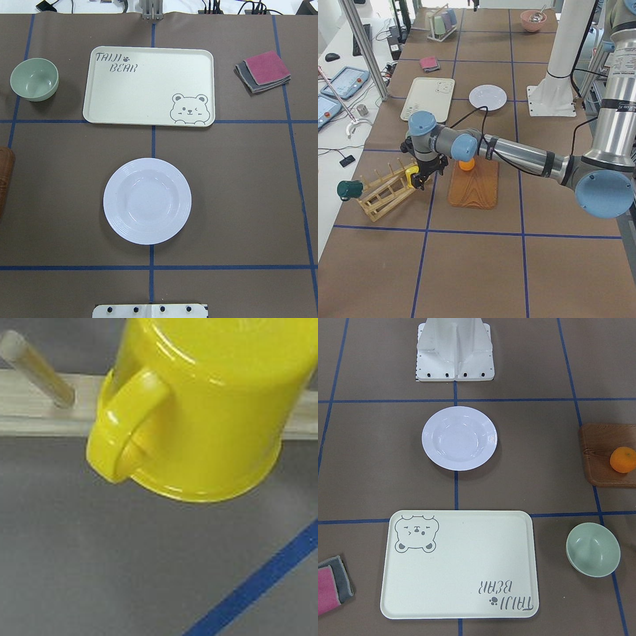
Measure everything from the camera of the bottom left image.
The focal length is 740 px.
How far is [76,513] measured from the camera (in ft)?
1.140

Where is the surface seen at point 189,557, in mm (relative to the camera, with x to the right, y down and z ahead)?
(14, 37, 342)

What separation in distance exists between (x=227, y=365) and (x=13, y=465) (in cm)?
15.1

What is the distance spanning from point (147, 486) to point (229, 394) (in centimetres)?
6.1

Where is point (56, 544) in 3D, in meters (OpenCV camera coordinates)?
(-0.048, 0.032, 0.347)

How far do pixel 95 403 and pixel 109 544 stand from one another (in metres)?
0.075

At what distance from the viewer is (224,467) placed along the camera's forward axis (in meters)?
0.270

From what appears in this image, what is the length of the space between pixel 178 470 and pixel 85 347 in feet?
0.352

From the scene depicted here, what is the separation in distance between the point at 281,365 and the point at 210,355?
23 millimetres

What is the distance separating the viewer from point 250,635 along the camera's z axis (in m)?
0.336

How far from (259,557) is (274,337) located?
12.8 centimetres

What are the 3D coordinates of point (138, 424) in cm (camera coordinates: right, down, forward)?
(-0.7, -1.7, 24.5)

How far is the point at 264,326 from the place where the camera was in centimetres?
24.2

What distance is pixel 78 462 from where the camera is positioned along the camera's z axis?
350mm

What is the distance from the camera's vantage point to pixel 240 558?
34.0 centimetres

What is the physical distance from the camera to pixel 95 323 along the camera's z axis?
0.354 metres

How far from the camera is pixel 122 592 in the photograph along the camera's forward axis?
0.342 metres

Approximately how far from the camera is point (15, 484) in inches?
13.81
